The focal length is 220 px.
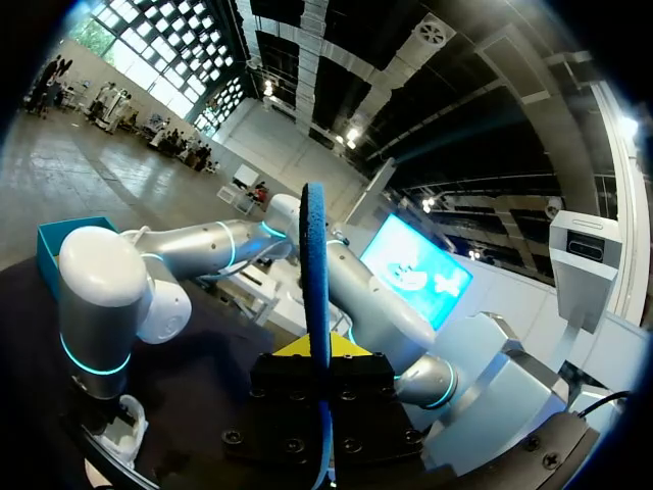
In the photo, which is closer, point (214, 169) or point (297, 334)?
point (297, 334)

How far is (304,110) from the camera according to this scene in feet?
24.287

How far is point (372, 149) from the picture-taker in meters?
7.607

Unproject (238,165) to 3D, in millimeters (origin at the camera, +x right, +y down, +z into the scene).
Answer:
(-3461, -3361, 7669)

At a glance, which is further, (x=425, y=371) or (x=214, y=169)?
(x=214, y=169)

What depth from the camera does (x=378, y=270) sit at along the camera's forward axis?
189.4cm

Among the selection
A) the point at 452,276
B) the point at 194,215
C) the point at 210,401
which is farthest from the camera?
the point at 194,215

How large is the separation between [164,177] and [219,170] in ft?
10.851

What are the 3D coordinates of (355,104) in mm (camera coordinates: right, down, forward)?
(996, -4735, 5832)

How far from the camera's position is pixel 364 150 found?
26.153ft

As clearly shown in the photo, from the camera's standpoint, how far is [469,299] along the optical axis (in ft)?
7.869

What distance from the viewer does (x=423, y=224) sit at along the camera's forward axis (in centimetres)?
840.0

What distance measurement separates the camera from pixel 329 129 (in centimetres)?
797.3

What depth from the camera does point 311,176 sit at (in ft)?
28.141

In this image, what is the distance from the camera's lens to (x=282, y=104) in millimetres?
7654

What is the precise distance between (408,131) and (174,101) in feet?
28.977

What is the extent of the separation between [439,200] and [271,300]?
7.726 meters

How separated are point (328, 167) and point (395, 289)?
768.5cm

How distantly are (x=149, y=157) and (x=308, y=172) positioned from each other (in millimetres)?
6251

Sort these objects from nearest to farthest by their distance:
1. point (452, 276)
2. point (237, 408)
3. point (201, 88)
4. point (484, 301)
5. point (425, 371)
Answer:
point (425, 371) → point (237, 408) → point (452, 276) → point (484, 301) → point (201, 88)

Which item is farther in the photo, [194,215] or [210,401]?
[194,215]

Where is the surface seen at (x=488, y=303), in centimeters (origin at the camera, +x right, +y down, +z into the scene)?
(204.1, 67.0, 207.4)

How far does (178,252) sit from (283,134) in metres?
9.706
